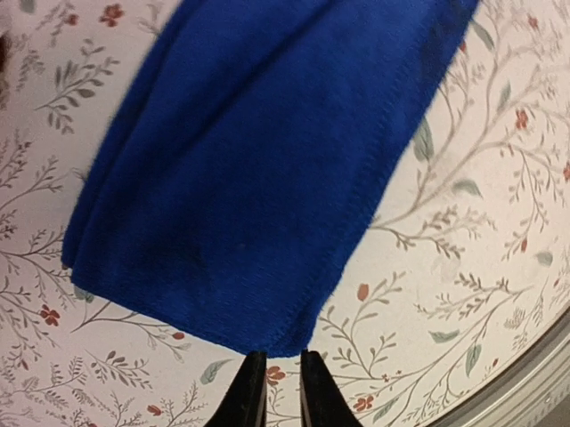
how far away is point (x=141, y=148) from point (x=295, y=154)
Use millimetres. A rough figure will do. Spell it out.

Seventy-nine millimetres.

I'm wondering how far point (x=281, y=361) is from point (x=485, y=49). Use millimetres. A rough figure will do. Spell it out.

Two hundred forty-seven millimetres.

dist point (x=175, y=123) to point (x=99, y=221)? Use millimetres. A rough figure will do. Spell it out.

Sixty-eight millimetres.

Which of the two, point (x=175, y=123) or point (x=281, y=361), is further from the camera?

Point (x=281, y=361).

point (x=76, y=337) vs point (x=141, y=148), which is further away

Point (x=76, y=337).

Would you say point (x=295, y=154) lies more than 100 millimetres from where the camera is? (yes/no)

Yes.

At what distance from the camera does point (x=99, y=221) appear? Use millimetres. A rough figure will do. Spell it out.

One hundred forty-four millimetres.

